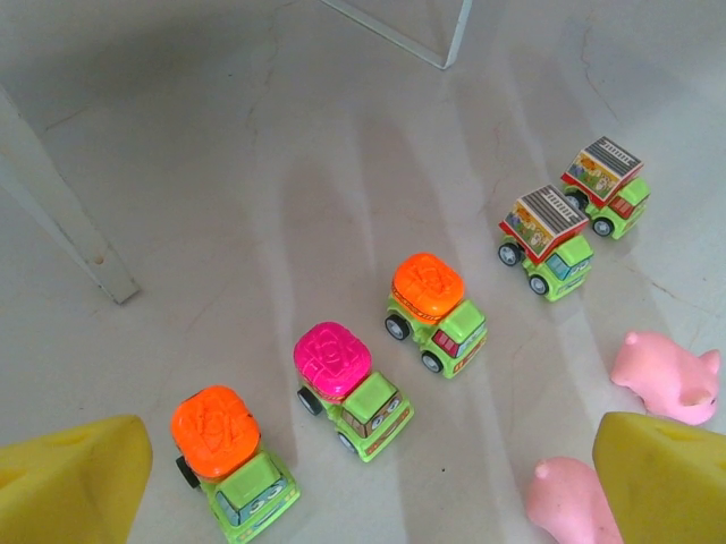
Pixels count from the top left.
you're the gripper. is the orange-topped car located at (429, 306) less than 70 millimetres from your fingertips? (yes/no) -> no
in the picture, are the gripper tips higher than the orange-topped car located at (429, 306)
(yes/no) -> no
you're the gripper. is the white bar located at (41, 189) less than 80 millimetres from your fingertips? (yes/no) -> no
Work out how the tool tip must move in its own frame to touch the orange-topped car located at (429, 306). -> right 25 millimetres, then down 23 millimetres, then forward 94 millimetres
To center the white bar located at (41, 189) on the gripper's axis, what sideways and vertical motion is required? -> left 109 millimetres, then up 33 millimetres
